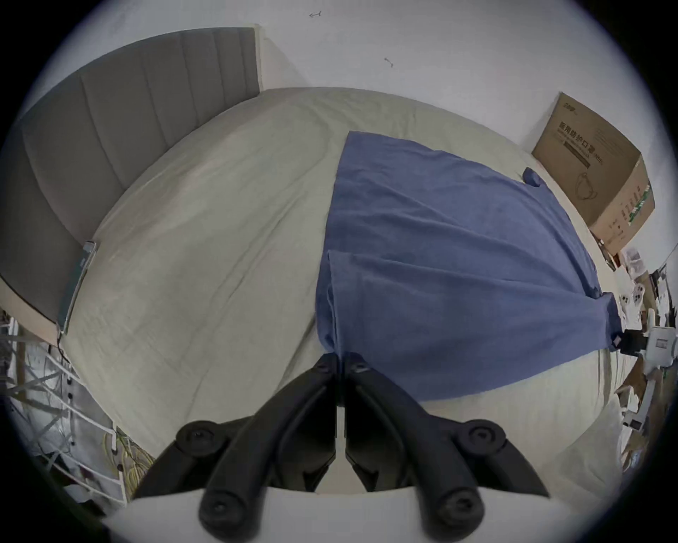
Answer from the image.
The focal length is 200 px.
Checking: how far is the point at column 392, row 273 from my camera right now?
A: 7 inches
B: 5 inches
A
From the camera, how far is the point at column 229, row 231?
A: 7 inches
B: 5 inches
A
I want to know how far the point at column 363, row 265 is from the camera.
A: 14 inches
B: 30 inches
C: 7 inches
C
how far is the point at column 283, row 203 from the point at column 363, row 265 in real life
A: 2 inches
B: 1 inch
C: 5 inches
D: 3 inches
C
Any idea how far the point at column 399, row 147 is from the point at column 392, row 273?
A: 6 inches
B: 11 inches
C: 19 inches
B
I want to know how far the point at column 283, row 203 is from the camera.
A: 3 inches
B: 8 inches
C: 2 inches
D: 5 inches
B
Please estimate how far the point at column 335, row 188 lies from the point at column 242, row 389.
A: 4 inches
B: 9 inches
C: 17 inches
B
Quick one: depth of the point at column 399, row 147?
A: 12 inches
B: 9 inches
A
